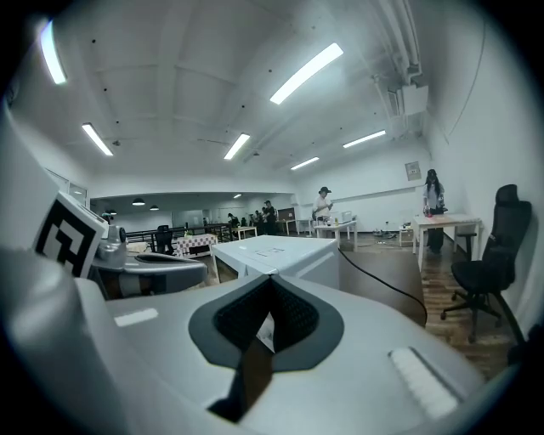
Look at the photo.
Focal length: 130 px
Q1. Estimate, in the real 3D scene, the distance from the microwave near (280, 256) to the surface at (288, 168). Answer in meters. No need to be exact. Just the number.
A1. 6.0

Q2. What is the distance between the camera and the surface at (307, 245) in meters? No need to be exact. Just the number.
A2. 0.4

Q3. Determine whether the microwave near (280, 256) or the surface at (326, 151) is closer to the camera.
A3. microwave near (280, 256)

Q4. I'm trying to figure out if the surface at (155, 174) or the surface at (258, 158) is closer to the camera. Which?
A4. surface at (155, 174)

